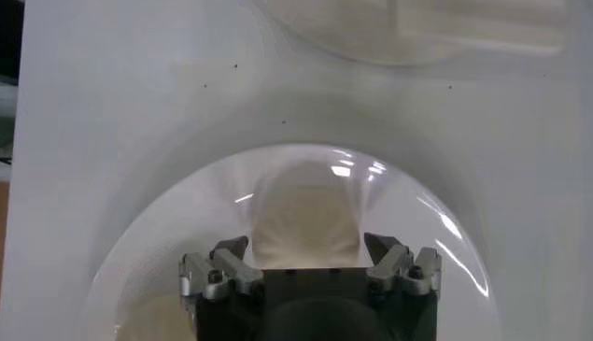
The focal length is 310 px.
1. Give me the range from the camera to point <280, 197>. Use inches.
9.6 inches
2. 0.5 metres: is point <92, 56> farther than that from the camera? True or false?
False
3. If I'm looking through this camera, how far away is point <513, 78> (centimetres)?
28.3 centimetres
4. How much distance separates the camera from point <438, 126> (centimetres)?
27.3 centimetres
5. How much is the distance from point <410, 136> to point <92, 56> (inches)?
10.6 inches
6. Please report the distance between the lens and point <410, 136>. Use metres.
0.269 metres
